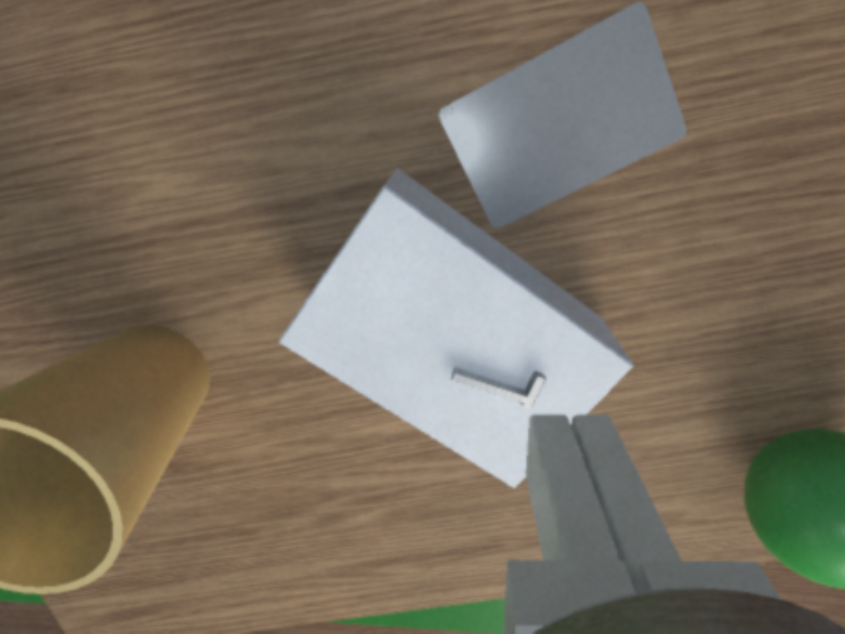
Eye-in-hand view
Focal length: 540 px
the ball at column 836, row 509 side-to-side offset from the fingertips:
12.2 centimeters to the right.
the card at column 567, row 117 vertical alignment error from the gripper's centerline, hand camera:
8.0 centimeters up.
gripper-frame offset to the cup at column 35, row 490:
19.4 centimeters to the left; 5.5 centimeters down; 4.5 centimeters forward.
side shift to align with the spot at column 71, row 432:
15.0 centimeters to the left.
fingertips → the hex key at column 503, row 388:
5.5 centimeters.
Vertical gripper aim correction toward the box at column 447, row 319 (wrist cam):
Up.
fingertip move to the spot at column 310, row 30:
8.5 centimeters to the left; 11.2 centimeters up; 10.6 centimeters forward.
